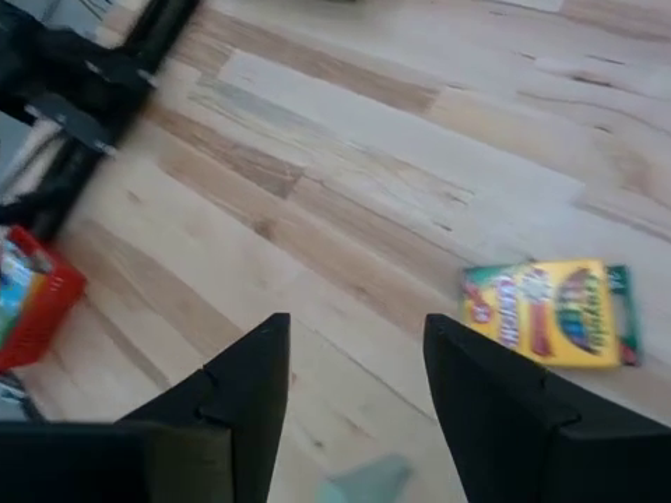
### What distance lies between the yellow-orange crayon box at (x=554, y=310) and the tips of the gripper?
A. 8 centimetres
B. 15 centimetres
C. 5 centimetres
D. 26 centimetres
D.

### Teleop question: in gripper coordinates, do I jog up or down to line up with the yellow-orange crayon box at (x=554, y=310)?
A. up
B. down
B.

